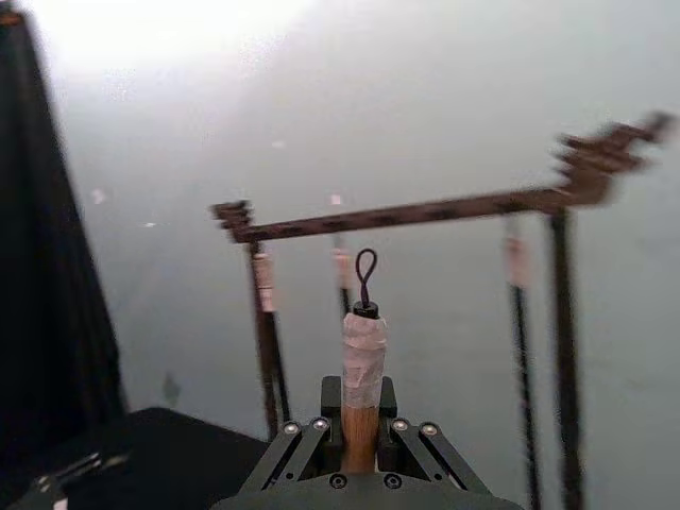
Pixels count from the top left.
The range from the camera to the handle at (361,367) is 12.6 cm.
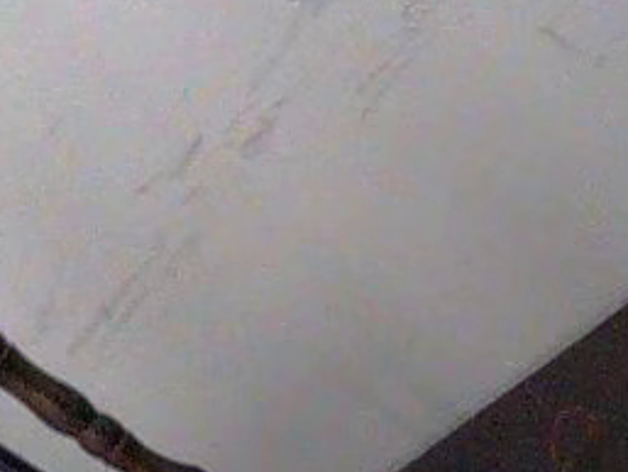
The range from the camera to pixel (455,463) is 43.5 cm.
